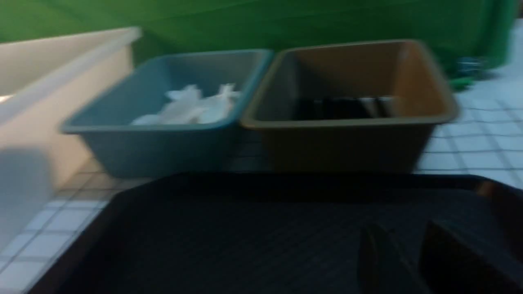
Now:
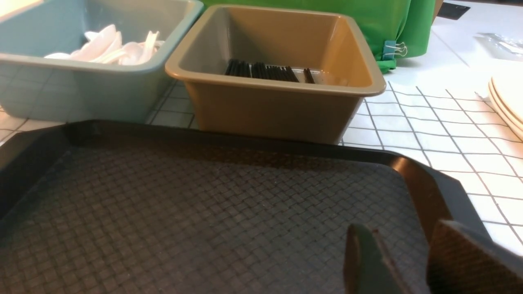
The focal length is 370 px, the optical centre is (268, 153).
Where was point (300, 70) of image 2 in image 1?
[370, 99]
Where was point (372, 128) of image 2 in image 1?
[452, 151]
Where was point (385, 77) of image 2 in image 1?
[461, 97]
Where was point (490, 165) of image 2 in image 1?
out of view
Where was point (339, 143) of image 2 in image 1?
[415, 171]
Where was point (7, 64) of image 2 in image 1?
[106, 133]
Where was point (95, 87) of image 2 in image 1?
[178, 143]
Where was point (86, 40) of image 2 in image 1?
[169, 100]
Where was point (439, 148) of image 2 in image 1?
out of view
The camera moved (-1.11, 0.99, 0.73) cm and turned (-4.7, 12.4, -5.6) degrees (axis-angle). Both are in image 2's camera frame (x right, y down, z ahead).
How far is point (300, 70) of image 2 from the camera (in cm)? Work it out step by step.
Match in image 1: (370, 99)
Lens distortion: small
Without the rotation = (370, 99) rotated by (4.7, -12.4, 5.6) degrees = (294, 76)
Parallax in x = 294 - 300 = -6 px, too small to triangulate
Depth ≈ 64.1 cm
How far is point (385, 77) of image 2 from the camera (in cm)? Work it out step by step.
Match in image 1: (461, 97)
Lens distortion: small
Without the rotation = (461, 97) rotated by (4.7, -12.4, 5.6) degrees = (376, 86)
Parallax in x = 376 - 385 = -9 px, too small to triangulate
Depth ≈ 64.1 cm
